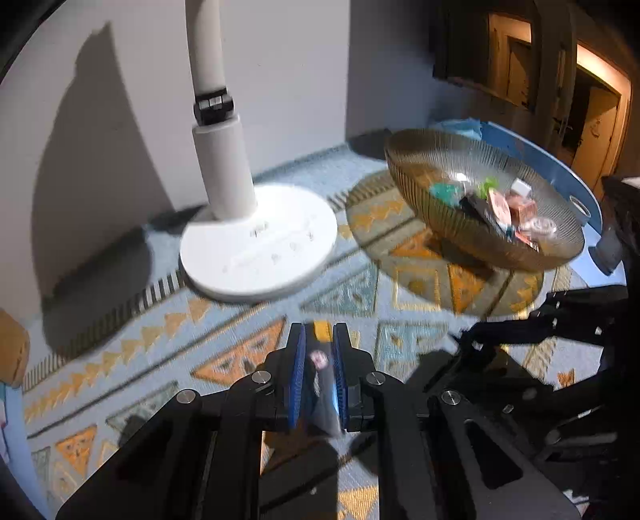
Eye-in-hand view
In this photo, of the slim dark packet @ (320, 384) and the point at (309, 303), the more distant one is the point at (309, 303).
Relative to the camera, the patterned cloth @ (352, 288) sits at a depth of 20.1 cm.
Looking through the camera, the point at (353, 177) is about 31.9 cm away.
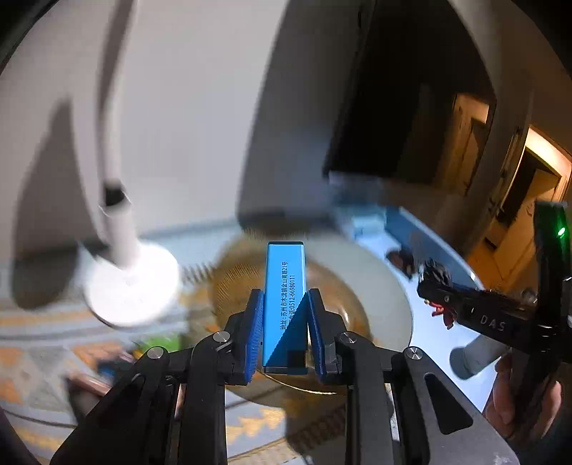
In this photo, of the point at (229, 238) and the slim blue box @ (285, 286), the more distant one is the point at (229, 238).
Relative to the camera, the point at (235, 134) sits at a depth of 30.9 cm.
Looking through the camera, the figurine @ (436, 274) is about 16.8 cm away.
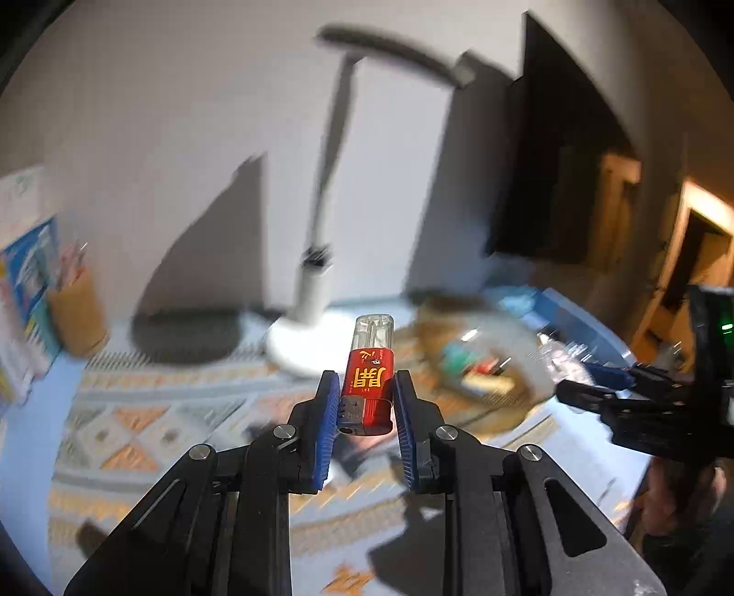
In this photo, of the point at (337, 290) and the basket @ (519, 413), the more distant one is the point at (337, 290).
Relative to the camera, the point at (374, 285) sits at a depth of 54.2 cm.
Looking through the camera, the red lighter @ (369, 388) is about 12.1 cm away.
